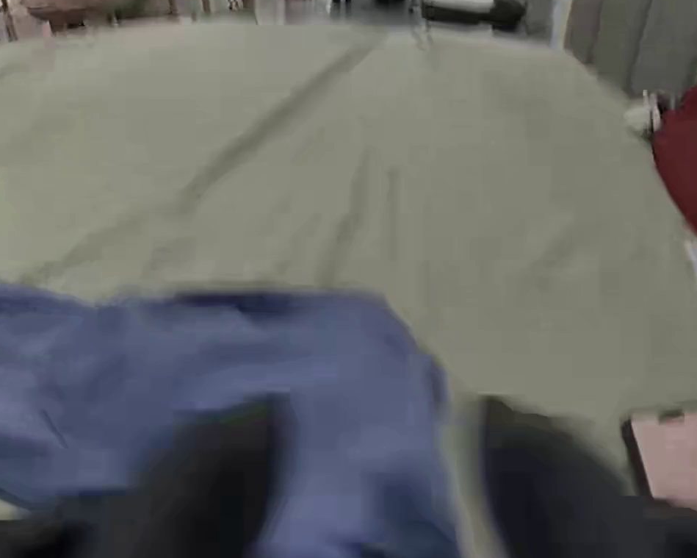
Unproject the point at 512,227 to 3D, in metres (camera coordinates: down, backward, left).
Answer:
(-0.043, -0.348, -0.144)

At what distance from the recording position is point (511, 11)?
2.205 metres

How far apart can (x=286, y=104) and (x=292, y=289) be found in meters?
0.307

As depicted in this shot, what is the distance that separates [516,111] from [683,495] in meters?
0.510

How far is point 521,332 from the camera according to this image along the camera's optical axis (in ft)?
0.896

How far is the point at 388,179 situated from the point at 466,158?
100 millimetres

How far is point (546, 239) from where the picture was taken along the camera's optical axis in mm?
339

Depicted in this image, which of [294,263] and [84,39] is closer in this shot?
[294,263]

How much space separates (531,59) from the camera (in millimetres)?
726

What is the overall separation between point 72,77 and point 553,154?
0.769m

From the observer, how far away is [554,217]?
0.361m

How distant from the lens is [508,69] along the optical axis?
657 millimetres

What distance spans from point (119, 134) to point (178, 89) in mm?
141

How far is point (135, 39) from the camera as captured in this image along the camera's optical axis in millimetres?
721

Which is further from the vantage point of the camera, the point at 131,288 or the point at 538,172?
the point at 538,172

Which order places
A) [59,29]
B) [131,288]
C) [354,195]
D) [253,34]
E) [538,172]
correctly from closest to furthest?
1. [131,288]
2. [354,195]
3. [538,172]
4. [253,34]
5. [59,29]

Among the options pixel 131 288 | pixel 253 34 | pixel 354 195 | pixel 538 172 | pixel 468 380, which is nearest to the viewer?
pixel 468 380

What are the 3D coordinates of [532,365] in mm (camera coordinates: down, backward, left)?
(59, -255, -118)

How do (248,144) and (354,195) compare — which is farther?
(248,144)

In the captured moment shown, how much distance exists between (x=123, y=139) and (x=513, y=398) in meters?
0.466

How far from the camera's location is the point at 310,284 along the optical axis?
0.969 ft

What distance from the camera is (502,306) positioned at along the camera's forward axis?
0.943ft

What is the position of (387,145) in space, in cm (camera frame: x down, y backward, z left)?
(-14.3, -43.1, -4.1)
